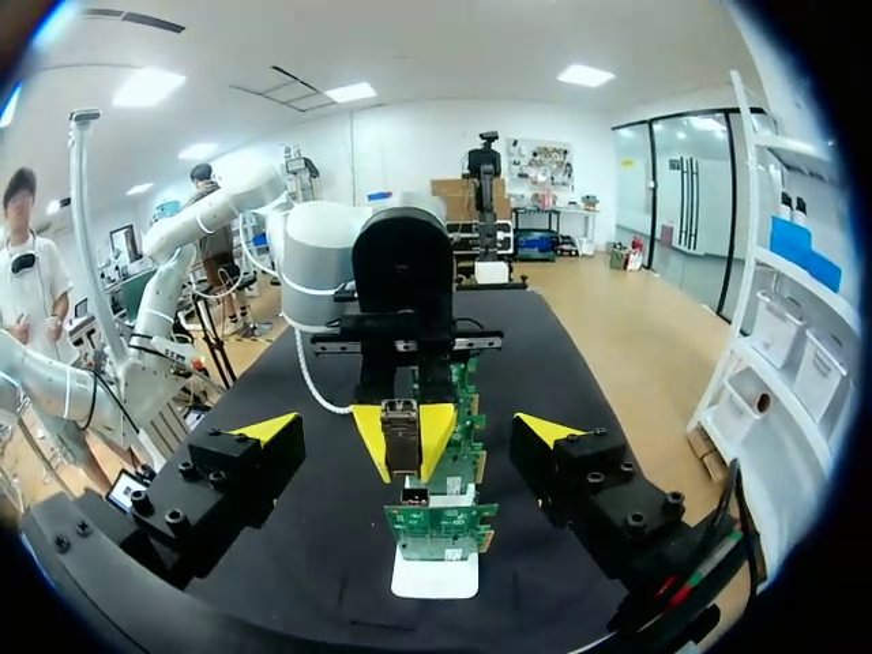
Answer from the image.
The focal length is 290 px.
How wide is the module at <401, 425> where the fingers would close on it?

1.5 centimetres.

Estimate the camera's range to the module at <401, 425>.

10.8 centimetres.

